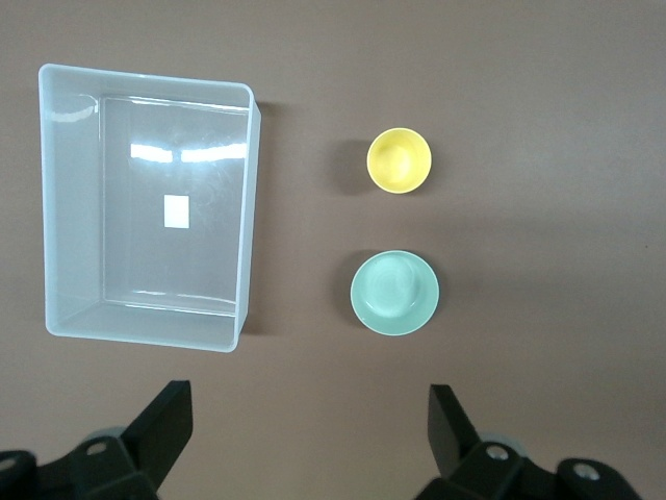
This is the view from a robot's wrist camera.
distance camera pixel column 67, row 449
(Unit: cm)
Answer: about 63.7 cm
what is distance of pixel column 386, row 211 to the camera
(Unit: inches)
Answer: about 22.7 in
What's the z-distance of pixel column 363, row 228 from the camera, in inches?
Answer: about 22.8 in
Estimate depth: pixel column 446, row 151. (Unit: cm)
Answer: about 56.1 cm
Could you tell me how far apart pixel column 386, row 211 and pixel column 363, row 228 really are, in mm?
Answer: about 40 mm
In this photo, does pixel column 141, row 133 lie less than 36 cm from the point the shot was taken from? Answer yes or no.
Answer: no
